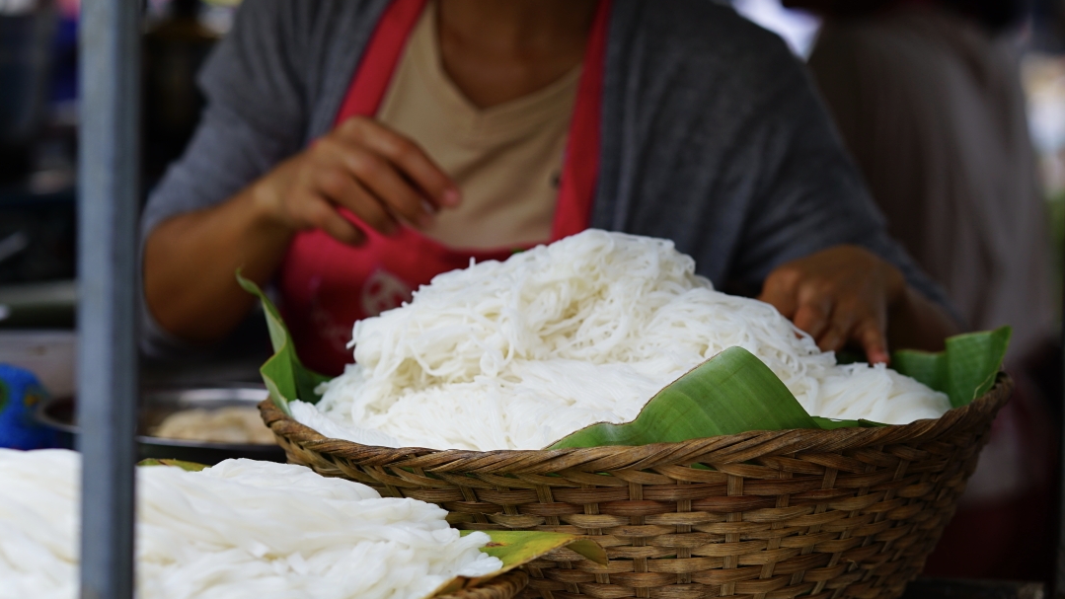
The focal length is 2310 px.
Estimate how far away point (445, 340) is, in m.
1.466
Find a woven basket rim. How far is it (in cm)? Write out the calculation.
Position in the image: (645, 455)
Edges: (277, 431), (1006, 402)
Size in pixels = √((1006 − 277)² + (431 − 402)²) = 730 px
Actual size ≈ 42.9 cm
Depth = focal length × actual size ÷ size in pixels = 2310 × 42.9 ÷ 730 = 135.8 cm
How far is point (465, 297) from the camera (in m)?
1.488
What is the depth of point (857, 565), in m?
1.460
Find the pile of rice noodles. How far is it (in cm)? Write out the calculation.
Position in the image: (574, 350)
Edges: (290, 408), (944, 394)
Size in pixels = √((944 − 290)² + (408 − 394)²) = 654 px
Actual size ≈ 41.7 cm
Depth = focal length × actual size ÷ size in pixels = 2310 × 41.7 ÷ 654 = 147.3 cm
